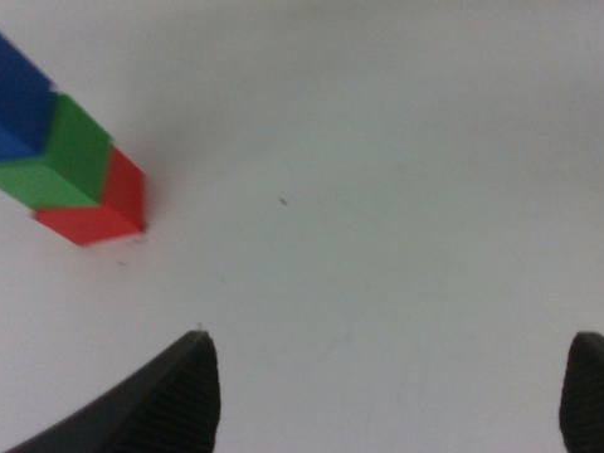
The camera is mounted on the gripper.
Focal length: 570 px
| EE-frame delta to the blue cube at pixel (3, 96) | Left: 19.0 centimeters / up: 3.1 centimeters / forward: 19.8 centimeters. |
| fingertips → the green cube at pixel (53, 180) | 28.7 centimeters. |
